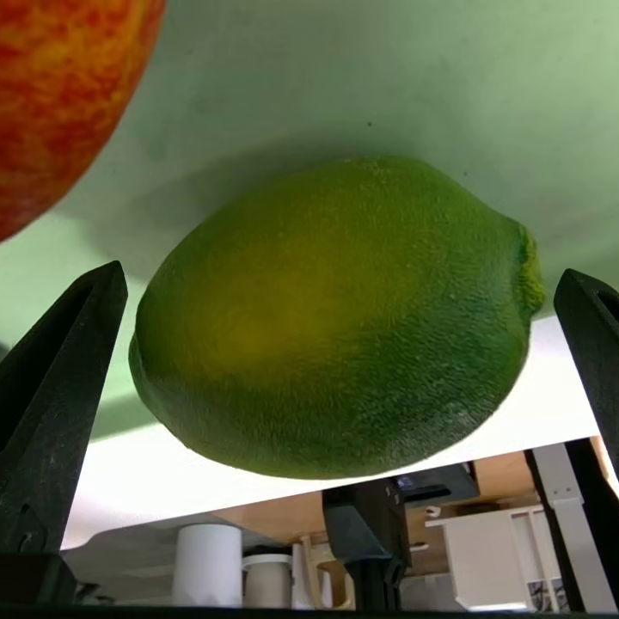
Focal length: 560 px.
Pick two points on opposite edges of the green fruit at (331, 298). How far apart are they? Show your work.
Real span ≈ 5.9 cm
Edge pixels: (309, 167), (362, 477)
Apparent span = √((362 − 309)² + (477 − 167)²) = 314 px
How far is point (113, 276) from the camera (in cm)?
11.3
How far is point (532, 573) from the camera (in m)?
2.906
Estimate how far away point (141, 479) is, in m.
0.290
